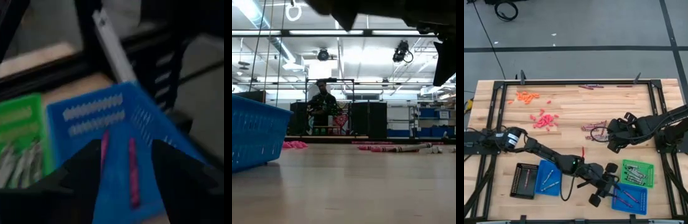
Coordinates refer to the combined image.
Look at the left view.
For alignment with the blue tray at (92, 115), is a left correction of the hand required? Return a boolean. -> true
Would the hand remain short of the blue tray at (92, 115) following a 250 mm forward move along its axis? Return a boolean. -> false
